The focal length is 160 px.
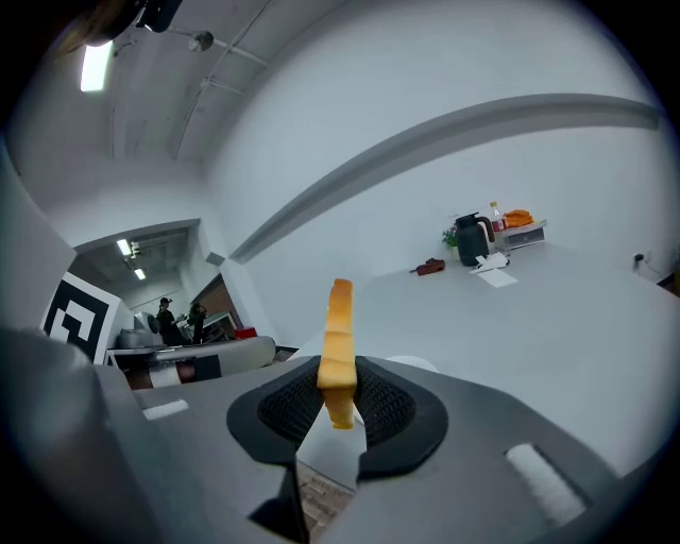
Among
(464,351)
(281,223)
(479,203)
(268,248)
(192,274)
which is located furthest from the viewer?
(192,274)

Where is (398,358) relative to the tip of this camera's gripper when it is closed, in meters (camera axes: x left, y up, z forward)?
(-0.118, -0.112, 0.171)

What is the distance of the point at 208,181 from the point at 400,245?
2.43 meters

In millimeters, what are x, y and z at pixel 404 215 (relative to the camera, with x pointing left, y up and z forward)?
(-367, 337, 868)

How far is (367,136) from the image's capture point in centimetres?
70.7

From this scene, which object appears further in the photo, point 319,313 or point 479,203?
point 319,313

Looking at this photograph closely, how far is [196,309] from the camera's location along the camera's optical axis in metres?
1.45

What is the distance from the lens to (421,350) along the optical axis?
285 millimetres

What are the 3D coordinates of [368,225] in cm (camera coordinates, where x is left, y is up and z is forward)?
(-17.2, 30.1, 99.0)

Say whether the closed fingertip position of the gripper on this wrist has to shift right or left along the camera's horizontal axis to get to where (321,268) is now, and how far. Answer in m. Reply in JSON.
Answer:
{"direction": "left", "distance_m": 0.148}

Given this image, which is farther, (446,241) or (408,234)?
(408,234)

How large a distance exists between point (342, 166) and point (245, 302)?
1795 mm

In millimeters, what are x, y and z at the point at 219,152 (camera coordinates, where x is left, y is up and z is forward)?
(1426, 1417, 1345)

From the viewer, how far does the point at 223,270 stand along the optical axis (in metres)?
1.82

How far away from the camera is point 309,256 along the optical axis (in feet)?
4.21

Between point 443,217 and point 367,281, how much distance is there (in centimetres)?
62.0

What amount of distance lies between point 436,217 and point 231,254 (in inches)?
79.64

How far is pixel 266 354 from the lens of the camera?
0.430 feet

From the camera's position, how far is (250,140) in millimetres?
1087

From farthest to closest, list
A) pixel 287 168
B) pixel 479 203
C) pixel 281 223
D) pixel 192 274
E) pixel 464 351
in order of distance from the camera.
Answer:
1. pixel 192 274
2. pixel 281 223
3. pixel 287 168
4. pixel 479 203
5. pixel 464 351

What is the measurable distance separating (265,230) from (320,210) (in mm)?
616

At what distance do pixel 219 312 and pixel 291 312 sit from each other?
245.8 cm

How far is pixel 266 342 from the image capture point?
13.5 centimetres

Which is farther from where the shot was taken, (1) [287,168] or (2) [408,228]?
(1) [287,168]

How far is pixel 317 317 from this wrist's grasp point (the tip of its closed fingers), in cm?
139.3

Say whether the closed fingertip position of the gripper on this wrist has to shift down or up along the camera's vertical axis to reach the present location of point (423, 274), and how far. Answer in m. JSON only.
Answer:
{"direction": "up", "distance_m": 0.045}

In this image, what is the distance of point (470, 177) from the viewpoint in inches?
25.18
